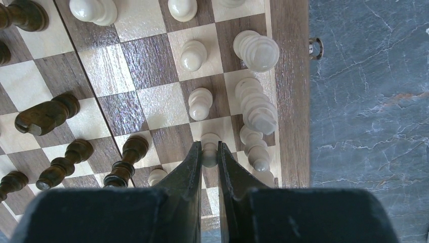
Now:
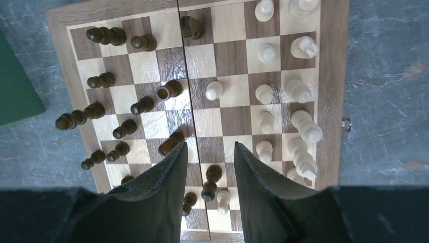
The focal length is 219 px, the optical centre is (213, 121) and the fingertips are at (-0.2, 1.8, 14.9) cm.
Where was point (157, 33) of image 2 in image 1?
out of view
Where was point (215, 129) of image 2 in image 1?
[121, 80]
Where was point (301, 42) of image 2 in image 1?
out of view
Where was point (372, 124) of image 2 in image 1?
[348, 48]
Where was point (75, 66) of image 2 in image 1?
out of view
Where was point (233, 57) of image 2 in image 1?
out of view
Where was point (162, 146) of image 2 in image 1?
[20, 117]
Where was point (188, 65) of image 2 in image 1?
out of view
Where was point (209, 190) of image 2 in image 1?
[118, 176]
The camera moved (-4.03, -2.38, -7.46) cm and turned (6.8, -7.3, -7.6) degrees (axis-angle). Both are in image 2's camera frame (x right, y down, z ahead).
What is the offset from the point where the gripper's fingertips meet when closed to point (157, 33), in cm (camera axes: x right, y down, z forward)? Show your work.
In image 1: out of view, so can't triangulate
Depth: about 20.7 cm
Right of the camera: about -5.4 cm
Down from the camera: about -8.5 cm
From the fingertips = (right, down, depth) - fingertips = (-5.4, -8.5, 20.7) - (-0.2, 1.8, 14.9) = (-5.2, -10.3, 5.8) cm
Would the fingertips close on that exact spot? no
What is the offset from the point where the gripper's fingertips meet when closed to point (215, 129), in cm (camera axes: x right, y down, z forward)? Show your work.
In image 1: (121, 80)
Lens distortion: small
With the camera's turn undone = (121, 80) rotated by (-6.8, 7.3, 7.6) degrees = (158, 98)
Parallax in x = 158 - 215 = -57 px
Pixels from centre = 158 - 213 = -55 px
Depth = (focal length * move right - pixels from centre * move ahead) / parallax = (219 * (-4.03) - (-55) * (-7.46)) / (-57) = (-882.57 - 410.3) / (-57) = -1292.87 / (-57) = 22.7 cm
Right of the camera = (x - centre x) * depth / focal length = (215 - 213) * 22.7 / 219 = 0.2 cm
Down from the camera = (y - centre y) * depth / focal length = (129 - 121) * 22.7 / 219 = 0.8 cm
From the fingertips = (right, down, depth) - fingertips = (0.2, 0.8, 22.7) - (-0.2, 1.8, 14.9) = (0.4, -1.0, 7.8) cm
Would the fingertips close on that exact spot? no
